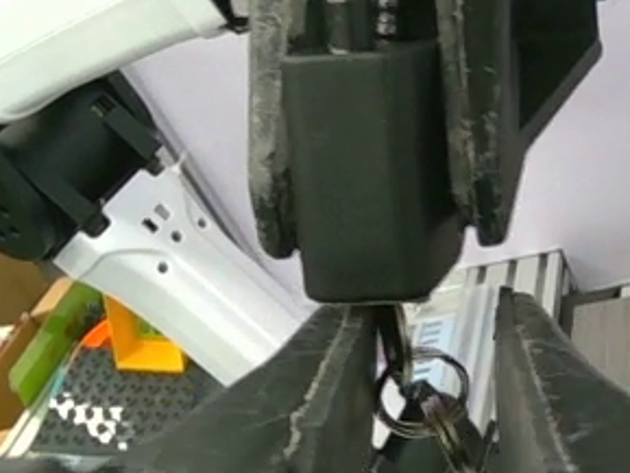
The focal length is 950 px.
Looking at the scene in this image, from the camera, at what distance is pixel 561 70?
6.35 inches

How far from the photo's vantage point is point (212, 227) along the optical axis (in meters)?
0.523

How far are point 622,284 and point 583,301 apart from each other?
0.222 ft

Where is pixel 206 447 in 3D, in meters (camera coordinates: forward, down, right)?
(0.085, 0.018, -0.009)

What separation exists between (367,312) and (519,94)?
50 mm

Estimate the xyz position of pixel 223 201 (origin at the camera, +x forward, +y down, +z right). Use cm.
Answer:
(89.6, -3.3, -8.1)

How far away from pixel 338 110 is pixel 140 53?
283 millimetres

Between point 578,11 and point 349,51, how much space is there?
0.073 m

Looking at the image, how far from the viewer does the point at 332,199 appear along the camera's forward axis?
0.116 m

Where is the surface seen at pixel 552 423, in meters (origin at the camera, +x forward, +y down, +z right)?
(0.086, 0.017, 0.022)

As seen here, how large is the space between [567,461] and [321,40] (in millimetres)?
72

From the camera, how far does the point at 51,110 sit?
0.476 m

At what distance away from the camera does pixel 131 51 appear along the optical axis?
381mm

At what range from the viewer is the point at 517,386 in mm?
99

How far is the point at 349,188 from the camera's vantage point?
11.5 cm

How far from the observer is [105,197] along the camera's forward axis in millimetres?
494

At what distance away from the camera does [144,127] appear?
1.670 feet
